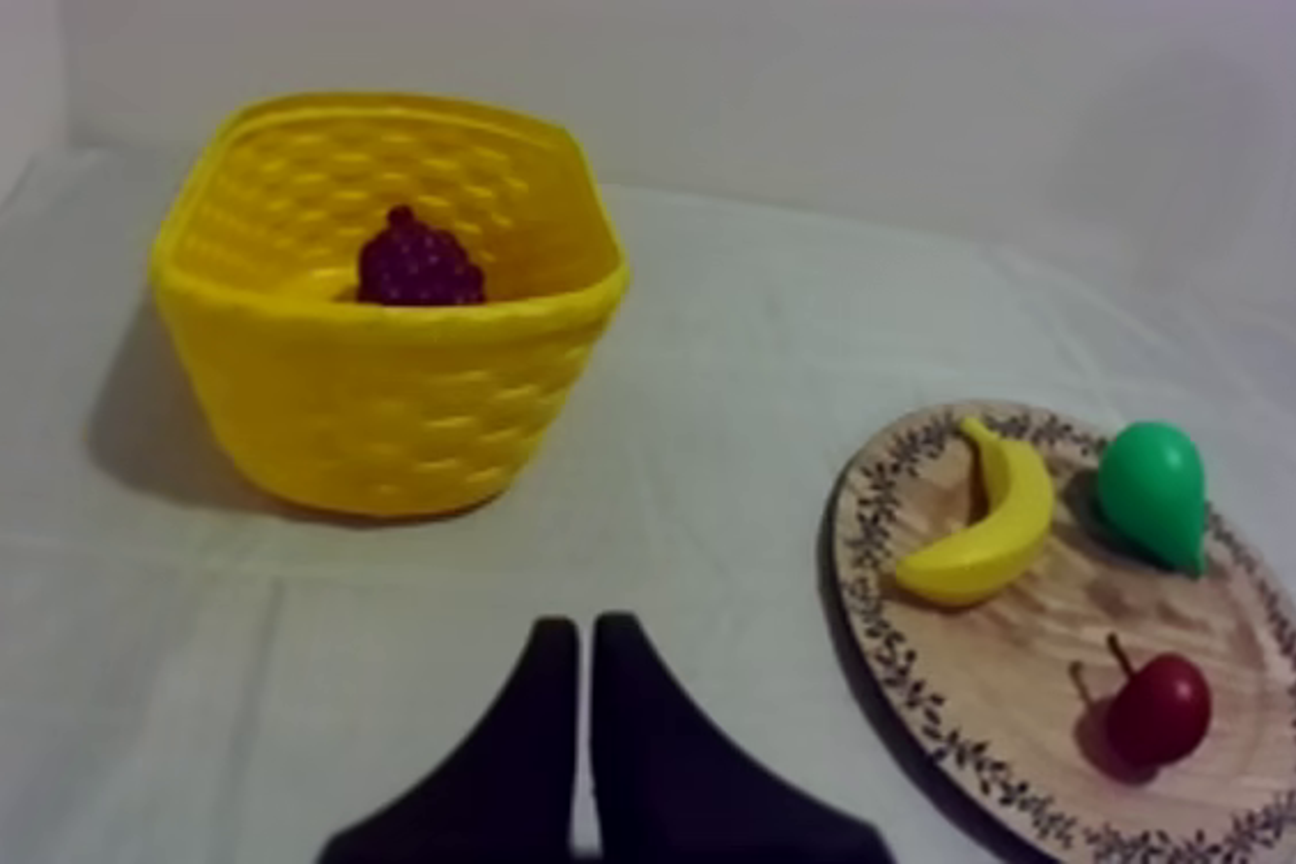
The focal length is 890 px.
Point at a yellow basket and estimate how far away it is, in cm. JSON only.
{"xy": [387, 378], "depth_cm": 31.7}
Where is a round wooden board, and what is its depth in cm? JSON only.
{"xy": [986, 669], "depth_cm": 35.8}
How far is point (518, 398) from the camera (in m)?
0.347
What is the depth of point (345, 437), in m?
0.339
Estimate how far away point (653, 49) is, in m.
0.629
